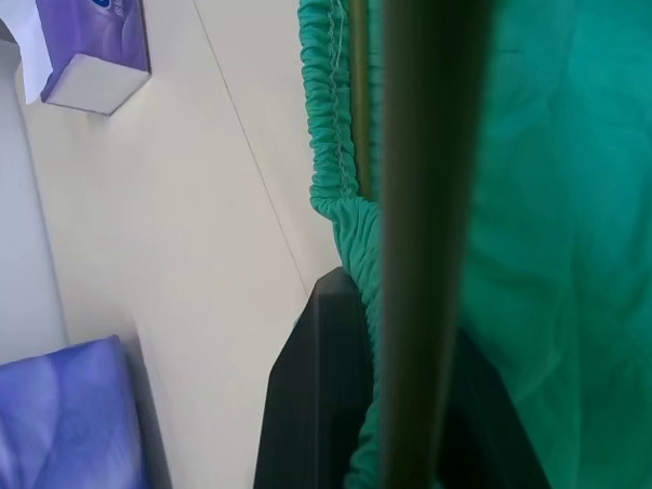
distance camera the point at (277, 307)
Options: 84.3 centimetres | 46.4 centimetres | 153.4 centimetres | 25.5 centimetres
25.5 centimetres
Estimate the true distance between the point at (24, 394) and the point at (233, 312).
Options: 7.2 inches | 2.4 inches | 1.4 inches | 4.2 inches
7.2 inches
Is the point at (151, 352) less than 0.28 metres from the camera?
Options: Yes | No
No
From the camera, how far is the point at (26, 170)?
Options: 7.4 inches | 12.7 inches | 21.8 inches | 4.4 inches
21.8 inches
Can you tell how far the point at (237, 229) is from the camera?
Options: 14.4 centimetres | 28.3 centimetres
28.3 centimetres
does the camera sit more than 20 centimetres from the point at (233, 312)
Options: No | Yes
Yes
